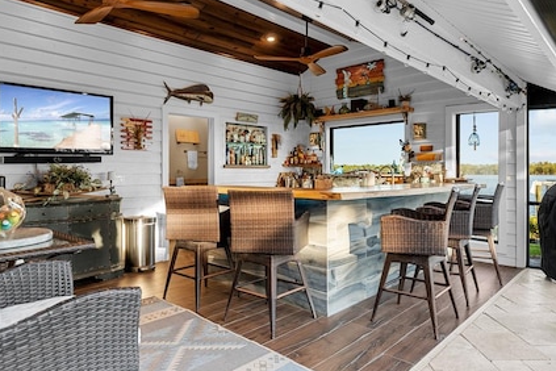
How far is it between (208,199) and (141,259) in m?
2.01

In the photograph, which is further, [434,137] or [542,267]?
[434,137]

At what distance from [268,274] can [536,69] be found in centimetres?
325

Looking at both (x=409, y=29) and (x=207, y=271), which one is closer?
(x=409, y=29)

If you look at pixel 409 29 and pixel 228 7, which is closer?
pixel 409 29

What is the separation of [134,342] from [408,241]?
7.02 feet

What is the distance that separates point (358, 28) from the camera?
244 centimetres

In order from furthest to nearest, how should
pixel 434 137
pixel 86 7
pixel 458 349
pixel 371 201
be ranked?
pixel 434 137 > pixel 86 7 > pixel 371 201 > pixel 458 349

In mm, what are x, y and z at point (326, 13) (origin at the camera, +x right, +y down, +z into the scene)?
(292, -1023, 2188)

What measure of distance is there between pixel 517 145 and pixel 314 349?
4.04 metres

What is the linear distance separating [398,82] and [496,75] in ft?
5.52

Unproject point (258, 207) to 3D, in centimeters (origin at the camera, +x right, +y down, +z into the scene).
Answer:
(-15, 16, 287)

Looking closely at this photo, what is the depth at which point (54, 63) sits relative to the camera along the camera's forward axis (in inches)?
168

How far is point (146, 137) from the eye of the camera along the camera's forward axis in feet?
16.7

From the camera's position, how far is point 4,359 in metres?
1.15

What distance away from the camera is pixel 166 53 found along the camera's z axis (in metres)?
5.23

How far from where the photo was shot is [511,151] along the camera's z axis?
498cm

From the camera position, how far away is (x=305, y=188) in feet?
11.4

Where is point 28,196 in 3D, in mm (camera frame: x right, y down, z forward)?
(-2539, 105, 3925)

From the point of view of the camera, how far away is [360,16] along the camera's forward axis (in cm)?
227

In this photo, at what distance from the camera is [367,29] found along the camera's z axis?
253 centimetres

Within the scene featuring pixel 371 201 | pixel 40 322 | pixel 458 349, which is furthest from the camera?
pixel 371 201

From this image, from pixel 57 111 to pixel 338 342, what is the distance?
12.6 feet
